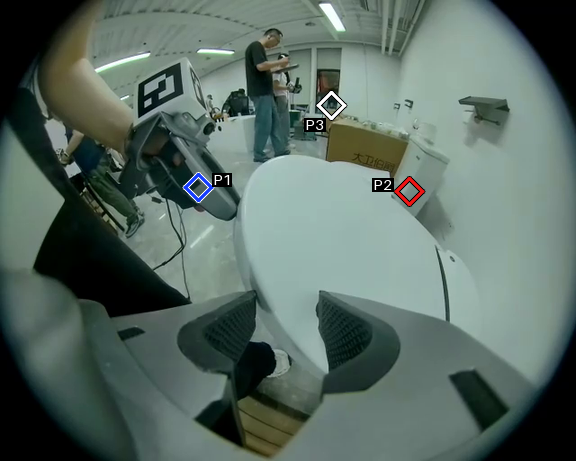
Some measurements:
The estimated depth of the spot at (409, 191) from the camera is 485 mm.
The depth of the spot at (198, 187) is 112 mm.
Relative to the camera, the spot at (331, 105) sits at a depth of 3140 mm.
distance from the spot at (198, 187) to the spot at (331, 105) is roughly 4893 mm
